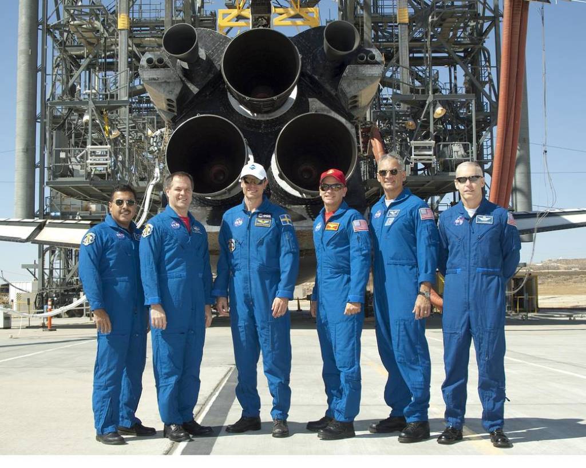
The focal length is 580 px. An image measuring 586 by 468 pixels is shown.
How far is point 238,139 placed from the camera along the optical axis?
26.2ft

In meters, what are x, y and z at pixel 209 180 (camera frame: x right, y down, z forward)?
(-1.23, -0.79, 8.55)

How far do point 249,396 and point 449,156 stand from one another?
1673 cm

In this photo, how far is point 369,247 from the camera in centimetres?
372

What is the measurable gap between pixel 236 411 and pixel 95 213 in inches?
905

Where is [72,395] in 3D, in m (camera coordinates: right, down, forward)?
(-1.81, 1.33, 4.76)

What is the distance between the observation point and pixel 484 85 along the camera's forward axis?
25.5 meters

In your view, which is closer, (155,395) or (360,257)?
(360,257)

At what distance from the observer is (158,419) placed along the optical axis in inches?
158

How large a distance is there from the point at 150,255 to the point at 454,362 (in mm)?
1994

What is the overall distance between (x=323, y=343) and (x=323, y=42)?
19.8 feet

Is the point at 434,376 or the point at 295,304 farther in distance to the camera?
the point at 295,304

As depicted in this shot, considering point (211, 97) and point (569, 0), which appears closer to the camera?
point (569, 0)

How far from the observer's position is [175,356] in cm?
362

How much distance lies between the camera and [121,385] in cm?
366

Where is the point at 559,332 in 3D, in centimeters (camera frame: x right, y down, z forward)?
(511, 190, 1109)

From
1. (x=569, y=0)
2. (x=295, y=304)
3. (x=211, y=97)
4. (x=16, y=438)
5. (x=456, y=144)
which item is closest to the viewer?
(x=16, y=438)

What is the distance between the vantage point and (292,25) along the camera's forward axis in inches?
759

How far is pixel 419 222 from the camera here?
3.71 metres

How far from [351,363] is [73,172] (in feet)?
58.7

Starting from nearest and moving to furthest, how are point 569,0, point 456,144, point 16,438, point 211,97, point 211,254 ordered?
point 16,438 → point 569,0 → point 211,97 → point 211,254 → point 456,144

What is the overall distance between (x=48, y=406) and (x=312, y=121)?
16.0ft

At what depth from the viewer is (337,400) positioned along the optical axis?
369 centimetres
